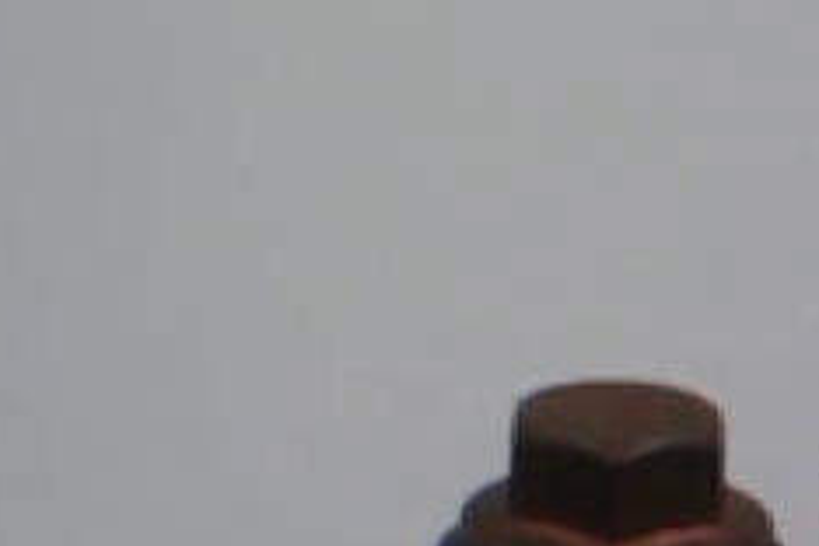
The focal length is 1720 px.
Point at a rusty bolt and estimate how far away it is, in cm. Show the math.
Position in the image: (621, 470)
Edges: (509, 460), (722, 460)
Span in the image = 722 − 509 = 213 px
Real span ≈ 1.4 cm
Distance from the camera = focal length × real span / span in the image = 1720 × 1.4 / 213 = 11.3 cm
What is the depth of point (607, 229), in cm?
57.4
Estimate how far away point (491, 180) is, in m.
0.579
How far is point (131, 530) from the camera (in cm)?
62.8
